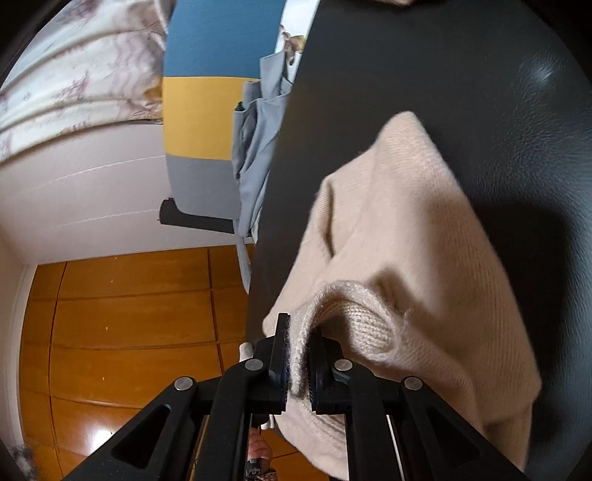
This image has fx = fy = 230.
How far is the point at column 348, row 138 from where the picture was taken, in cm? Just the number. 16.6
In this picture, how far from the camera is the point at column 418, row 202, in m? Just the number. 0.098
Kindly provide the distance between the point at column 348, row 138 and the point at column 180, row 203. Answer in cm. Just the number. 118.2
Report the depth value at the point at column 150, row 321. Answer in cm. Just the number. 122.4
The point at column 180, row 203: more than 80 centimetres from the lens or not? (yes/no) yes
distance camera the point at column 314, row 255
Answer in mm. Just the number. 218
